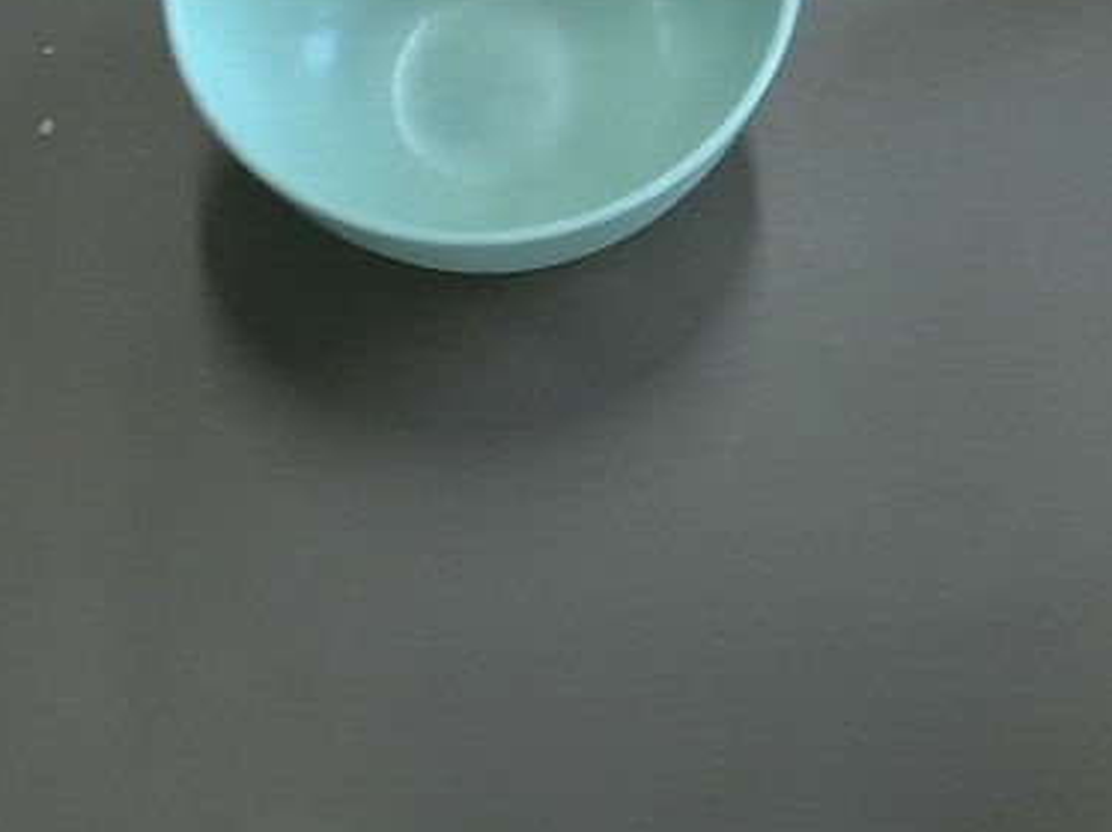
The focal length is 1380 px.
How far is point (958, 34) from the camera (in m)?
0.34
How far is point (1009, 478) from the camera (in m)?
0.32
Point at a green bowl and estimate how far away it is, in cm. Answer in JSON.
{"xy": [481, 22], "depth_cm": 33.5}
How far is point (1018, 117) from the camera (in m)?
0.34
